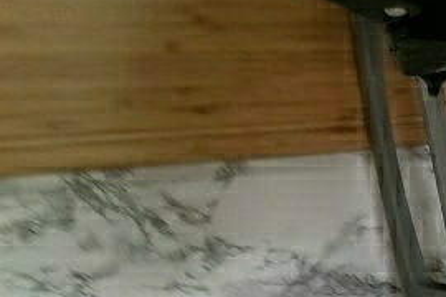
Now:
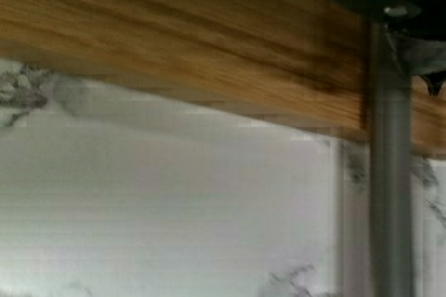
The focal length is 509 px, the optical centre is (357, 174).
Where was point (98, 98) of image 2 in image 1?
[252, 163]
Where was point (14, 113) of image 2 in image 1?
[225, 178]
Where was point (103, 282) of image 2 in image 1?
[273, 236]
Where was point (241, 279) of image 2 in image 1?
[331, 226]
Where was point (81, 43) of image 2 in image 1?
[241, 146]
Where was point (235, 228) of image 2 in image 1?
[322, 204]
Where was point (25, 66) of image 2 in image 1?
[224, 159]
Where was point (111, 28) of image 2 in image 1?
[249, 136]
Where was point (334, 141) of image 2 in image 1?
[363, 150]
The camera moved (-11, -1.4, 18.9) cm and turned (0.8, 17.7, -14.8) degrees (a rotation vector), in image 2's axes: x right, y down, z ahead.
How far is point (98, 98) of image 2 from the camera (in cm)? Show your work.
Match in image 1: (252, 163)
Lens distortion: small
Without the rotation = (252, 163) rotated by (-0.8, -17.7, 14.8) degrees = (79, 118)
Disparity in y = 118 - 98 = 20 px
Pixels from centre = 118 - 174 = -56 px
Depth = (focal length * move down - pixels from centre * move ahead) / disparity = (509 * (-1.4) - (-56) * 18.9) / 20 = (-712.6 - (-1058.4)) / 20 = 345.8 / 20 = 17.3 cm
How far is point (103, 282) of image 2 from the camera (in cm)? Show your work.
Match in image 1: (273, 236)
Lens distortion: small
Without the rotation = (273, 236) rotated by (-0.8, -17.7, 14.8) degrees = (82, 202)
Disparity in y = 202 - 282 = -80 px
Pixels from centre = 202 - 174 = 28 px
Depth = (focal length * move down - pixels from centre * move ahead) / disparity = (509 * (-1.4) - 28 * 18.9) / (-80) = (-712.6 - 529.2) / (-80) = -1241.8 / (-80) = 15.5 cm
